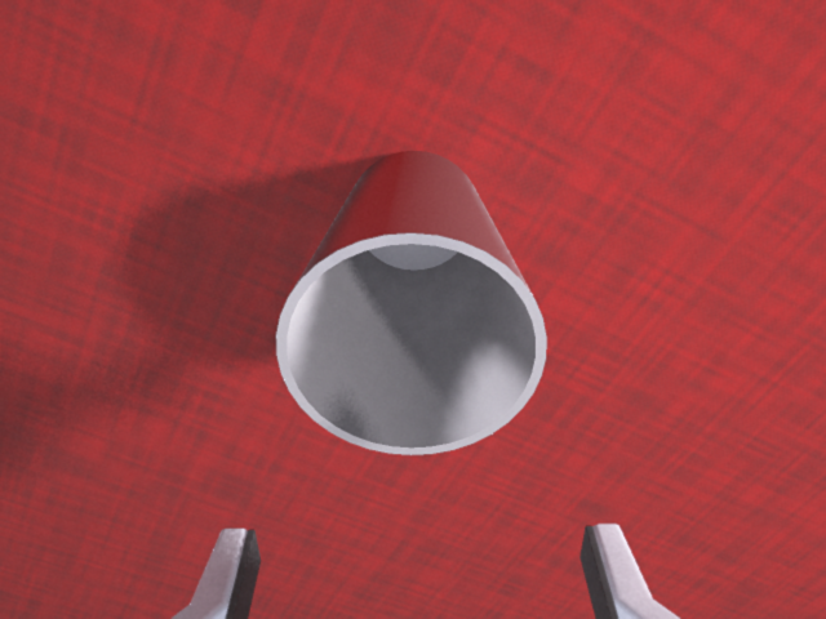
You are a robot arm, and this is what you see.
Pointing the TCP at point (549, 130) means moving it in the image up.
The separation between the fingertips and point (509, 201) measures 0.168 m.
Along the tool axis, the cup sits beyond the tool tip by 0.128 m.
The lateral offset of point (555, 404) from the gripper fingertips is 0.069 m to the right.
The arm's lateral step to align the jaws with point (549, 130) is 0.052 m to the right.
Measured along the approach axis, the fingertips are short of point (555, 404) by 0.163 m.
